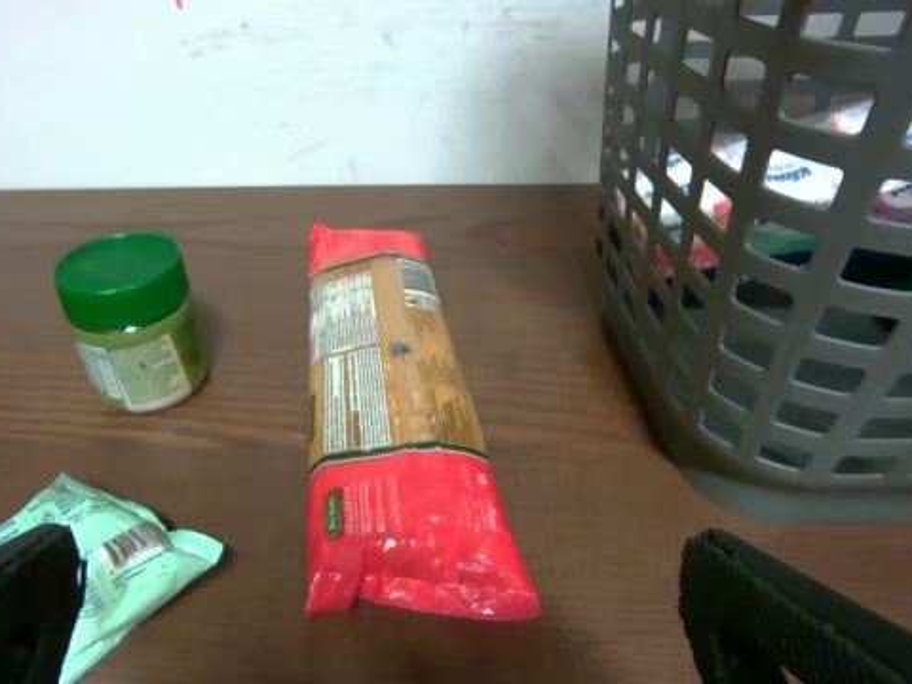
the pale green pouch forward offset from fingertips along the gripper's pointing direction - 4.2 inches
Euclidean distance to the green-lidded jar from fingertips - 10.5 inches
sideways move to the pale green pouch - left: 3.6 inches
